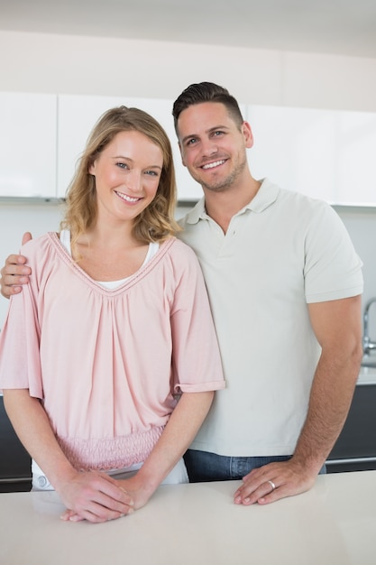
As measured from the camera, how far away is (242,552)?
1.05m

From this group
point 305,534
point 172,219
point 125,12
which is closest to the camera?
point 305,534

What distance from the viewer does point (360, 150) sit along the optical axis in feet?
10.5

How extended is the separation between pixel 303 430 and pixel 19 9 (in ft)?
7.70

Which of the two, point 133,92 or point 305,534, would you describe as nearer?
point 305,534

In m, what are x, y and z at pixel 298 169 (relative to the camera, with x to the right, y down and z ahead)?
(0.55, -0.56, 3.12)

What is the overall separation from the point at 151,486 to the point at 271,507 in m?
0.25

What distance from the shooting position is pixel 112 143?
153cm

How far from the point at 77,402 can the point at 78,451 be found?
12 cm

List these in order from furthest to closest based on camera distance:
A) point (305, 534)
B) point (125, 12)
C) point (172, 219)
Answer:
point (125, 12)
point (172, 219)
point (305, 534)

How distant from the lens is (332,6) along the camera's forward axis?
290 centimetres

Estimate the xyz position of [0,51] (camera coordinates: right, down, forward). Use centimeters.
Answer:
(-96, -117, 321)

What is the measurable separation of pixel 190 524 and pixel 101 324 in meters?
0.47

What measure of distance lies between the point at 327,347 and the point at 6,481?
1.78 m

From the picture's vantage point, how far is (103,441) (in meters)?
1.42

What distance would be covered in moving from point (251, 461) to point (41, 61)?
2456 millimetres

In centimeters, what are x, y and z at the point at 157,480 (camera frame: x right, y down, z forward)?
(-7, 42, 135)

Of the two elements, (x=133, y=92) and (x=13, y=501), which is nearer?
(x=13, y=501)

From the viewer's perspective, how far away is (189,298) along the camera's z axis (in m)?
1.49

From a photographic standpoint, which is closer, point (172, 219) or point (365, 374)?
point (172, 219)

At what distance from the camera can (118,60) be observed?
10.9ft

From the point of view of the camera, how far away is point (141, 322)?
144 centimetres

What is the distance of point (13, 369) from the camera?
56.4 inches
